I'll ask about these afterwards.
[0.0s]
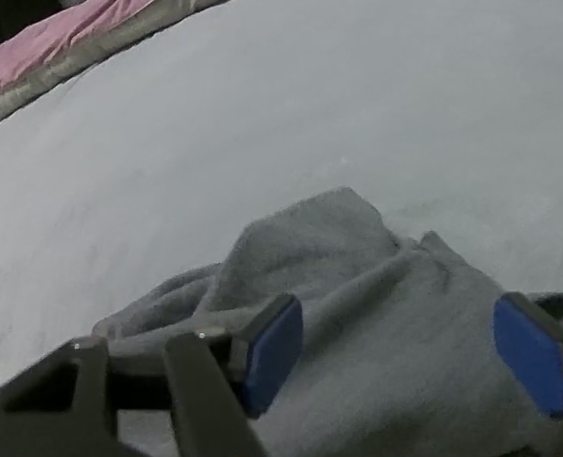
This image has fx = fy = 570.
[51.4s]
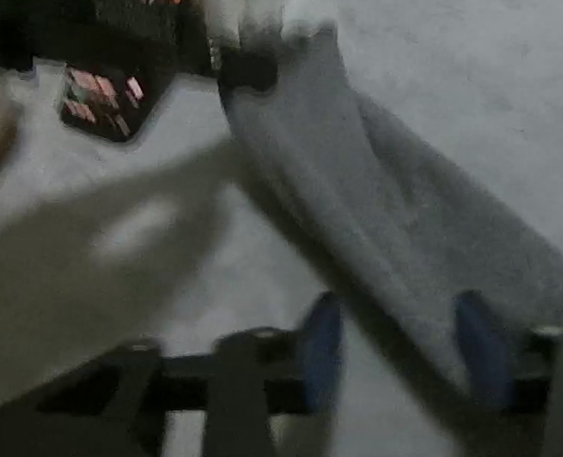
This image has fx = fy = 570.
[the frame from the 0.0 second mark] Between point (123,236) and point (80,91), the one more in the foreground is point (123,236).
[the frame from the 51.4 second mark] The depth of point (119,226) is 27.7 centimetres.
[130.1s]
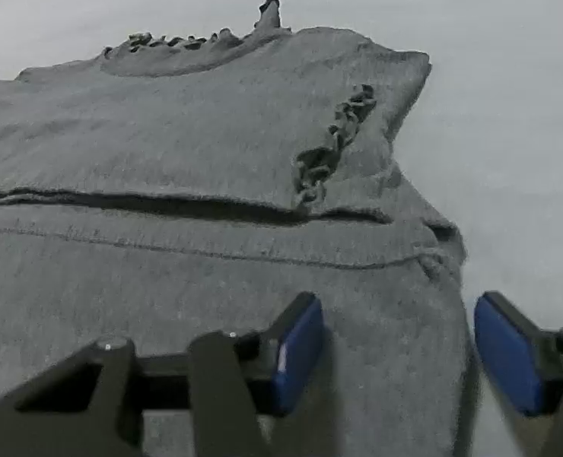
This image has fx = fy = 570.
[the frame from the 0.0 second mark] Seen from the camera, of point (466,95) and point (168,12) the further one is point (168,12).
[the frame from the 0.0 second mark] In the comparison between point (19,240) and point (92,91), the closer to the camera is point (19,240).
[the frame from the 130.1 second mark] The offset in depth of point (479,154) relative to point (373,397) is 9.8 centimetres.
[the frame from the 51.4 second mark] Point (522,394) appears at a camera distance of 8.3 centimetres.
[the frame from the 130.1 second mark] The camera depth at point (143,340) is 16.5 centimetres.
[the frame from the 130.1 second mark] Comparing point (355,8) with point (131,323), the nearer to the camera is point (131,323).
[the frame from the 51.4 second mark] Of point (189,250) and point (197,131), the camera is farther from point (197,131).
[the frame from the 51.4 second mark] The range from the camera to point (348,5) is 35.0 centimetres.
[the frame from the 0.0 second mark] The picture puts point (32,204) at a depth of 73.9 centimetres.
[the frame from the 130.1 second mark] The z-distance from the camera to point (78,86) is 38.7 centimetres.
